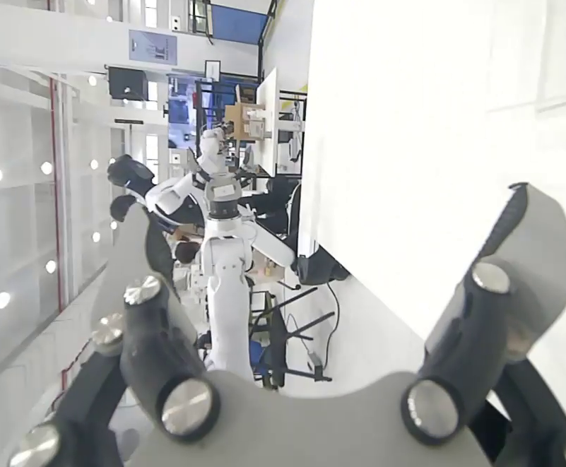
What's the straight distance from the point at (461, 305) over to the point at (94, 219) in metres?
Around 6.62 m
checking depth order, the point at (302, 18) or the point at (33, 330) nearer the camera?
The point at (302, 18)
Work out how far the point at (94, 219) is from the camera's viewpoint. [metres]
Around 5.86 m
Which of these two is further from the camera: the point at (20, 322), the point at (335, 270)?
The point at (20, 322)
Tell me which of the point at (23, 330) and the point at (461, 305) sits nearer to the lens.
The point at (461, 305)
